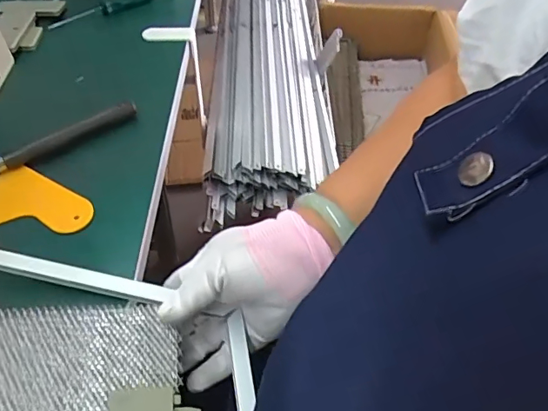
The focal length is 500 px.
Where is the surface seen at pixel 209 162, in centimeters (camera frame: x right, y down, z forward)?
(-8.5, -5.5, 63.9)

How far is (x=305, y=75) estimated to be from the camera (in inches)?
29.69

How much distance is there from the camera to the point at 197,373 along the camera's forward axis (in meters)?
0.364

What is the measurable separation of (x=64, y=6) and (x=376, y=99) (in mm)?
596

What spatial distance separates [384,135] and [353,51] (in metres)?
0.741

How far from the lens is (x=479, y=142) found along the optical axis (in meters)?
0.205

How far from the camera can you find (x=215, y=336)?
0.384 meters

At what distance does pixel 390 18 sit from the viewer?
3.563ft

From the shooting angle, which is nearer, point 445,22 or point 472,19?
point 472,19

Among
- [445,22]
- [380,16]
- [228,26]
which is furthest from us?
[380,16]

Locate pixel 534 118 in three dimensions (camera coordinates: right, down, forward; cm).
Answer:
(9.4, -3.2, 18.8)

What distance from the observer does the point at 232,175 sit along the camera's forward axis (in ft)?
2.058

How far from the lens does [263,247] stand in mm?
329

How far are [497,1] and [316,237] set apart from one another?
17.2 cm

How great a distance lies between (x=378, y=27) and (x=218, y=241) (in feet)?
2.909

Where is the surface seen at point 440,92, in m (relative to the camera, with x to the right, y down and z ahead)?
(0.119, -0.082, 0.366)

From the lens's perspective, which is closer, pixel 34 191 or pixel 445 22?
pixel 34 191

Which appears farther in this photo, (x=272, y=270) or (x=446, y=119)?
(x=272, y=270)

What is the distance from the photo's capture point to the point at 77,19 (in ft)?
1.934

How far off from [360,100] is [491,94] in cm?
78.1

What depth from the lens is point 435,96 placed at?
0.367 metres

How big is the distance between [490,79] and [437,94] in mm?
78

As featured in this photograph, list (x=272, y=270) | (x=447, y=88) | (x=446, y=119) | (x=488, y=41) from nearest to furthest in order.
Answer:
(x=446, y=119) < (x=488, y=41) < (x=272, y=270) < (x=447, y=88)
